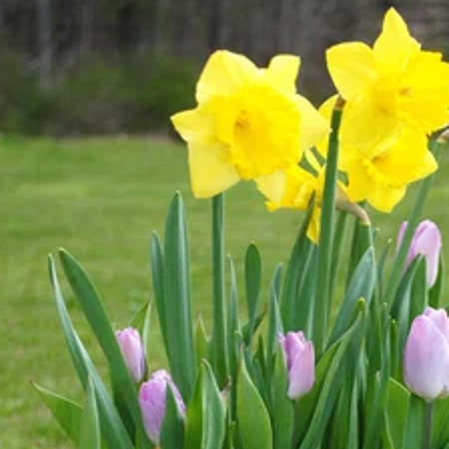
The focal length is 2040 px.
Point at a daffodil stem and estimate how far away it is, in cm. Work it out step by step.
Position in the image: (327, 235)
Endpoints: (319, 353), (337, 103)
Size in pixels = √((337 − 319)² + (353 − 103)²) = 251 px
Real size ≈ 18.5 cm
Depth = focal length × real size ÷ size in pixels = 2040 × 18.5 ÷ 251 = 150.4 cm
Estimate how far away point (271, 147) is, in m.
1.393
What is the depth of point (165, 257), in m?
1.483
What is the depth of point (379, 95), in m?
1.407
